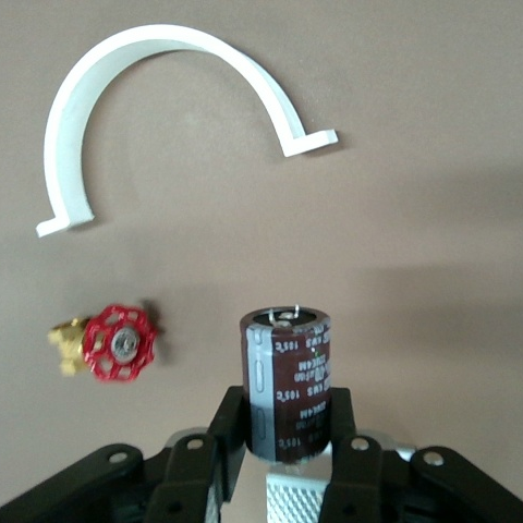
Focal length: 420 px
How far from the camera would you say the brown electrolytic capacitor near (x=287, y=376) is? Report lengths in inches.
5.0
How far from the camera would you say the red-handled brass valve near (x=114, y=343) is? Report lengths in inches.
10.4
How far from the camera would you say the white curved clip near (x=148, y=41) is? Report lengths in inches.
9.1
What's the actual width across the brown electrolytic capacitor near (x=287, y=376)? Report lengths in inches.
1.1
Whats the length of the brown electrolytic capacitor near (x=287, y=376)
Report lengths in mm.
50
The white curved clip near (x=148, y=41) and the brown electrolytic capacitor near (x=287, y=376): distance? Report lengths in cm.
20.6
